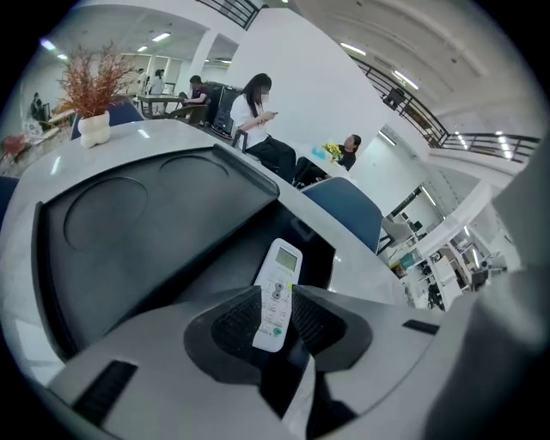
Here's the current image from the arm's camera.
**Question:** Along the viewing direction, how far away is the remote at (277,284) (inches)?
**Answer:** ~5.4 inches

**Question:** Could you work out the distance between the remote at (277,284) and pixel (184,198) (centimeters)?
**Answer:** ~12.9 centimeters

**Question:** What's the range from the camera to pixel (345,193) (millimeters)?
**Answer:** ~507 millimeters

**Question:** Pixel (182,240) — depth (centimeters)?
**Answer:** ~8.2 centimeters

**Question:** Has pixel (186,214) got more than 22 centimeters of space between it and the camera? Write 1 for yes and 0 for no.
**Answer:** 0

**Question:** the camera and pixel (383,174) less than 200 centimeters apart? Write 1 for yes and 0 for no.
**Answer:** 0

